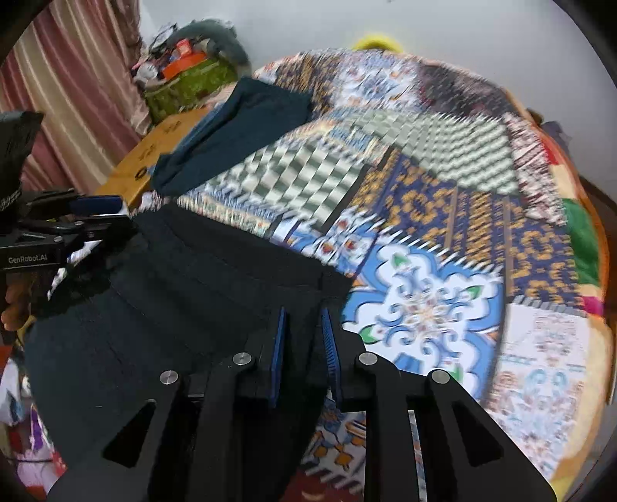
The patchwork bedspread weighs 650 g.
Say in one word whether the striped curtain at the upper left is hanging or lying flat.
Hanging
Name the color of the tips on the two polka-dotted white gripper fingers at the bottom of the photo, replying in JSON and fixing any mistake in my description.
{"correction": "the gripper fingers are plain black, not polka-dotted white", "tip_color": "blue"}
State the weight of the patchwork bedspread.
It weighs 650 g.
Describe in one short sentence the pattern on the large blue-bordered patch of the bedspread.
It has an ornate blue and white floral design with small green leaves.
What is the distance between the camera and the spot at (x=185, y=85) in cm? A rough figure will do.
104 centimeters
